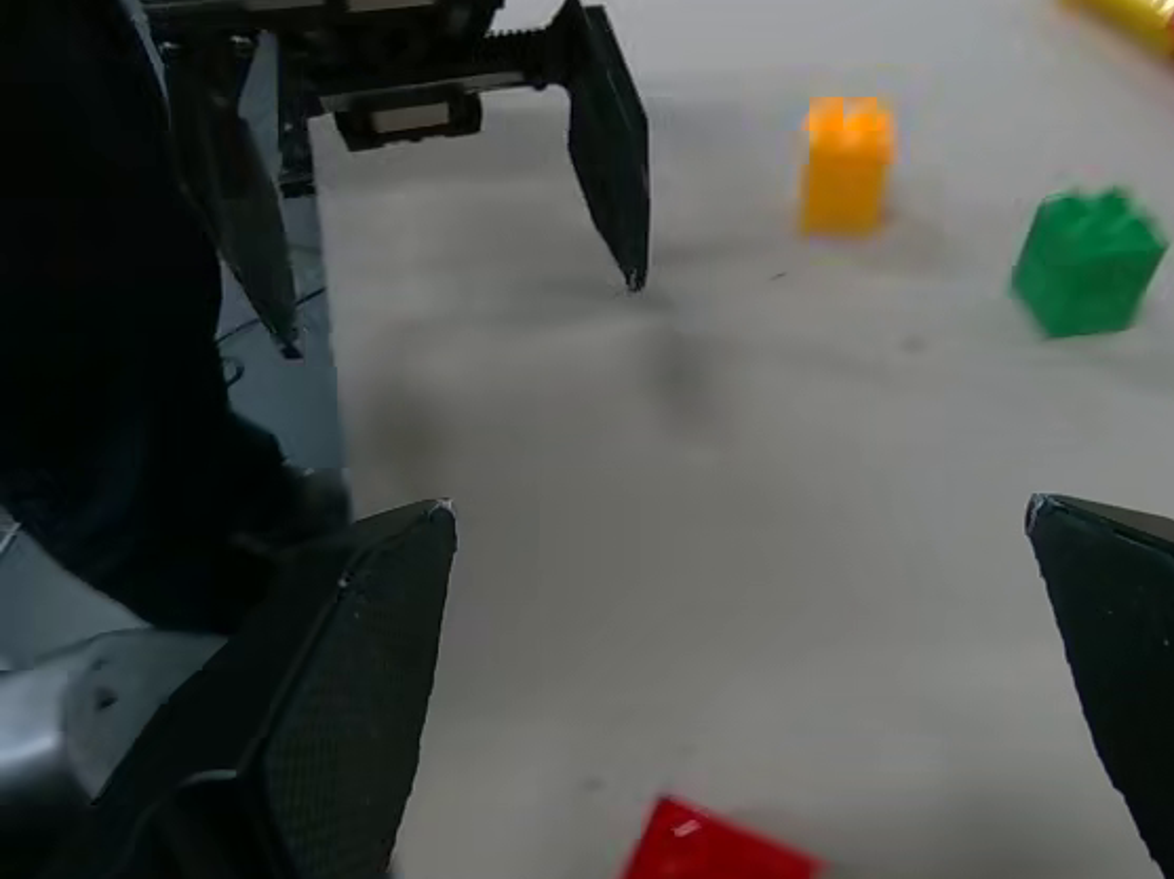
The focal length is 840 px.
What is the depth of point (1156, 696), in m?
0.08
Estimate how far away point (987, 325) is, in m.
0.28
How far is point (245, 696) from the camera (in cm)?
6.1
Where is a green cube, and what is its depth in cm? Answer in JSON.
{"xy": [1092, 249], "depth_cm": 26.6}
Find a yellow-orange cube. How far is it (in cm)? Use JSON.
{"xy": [850, 133], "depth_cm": 29.9}
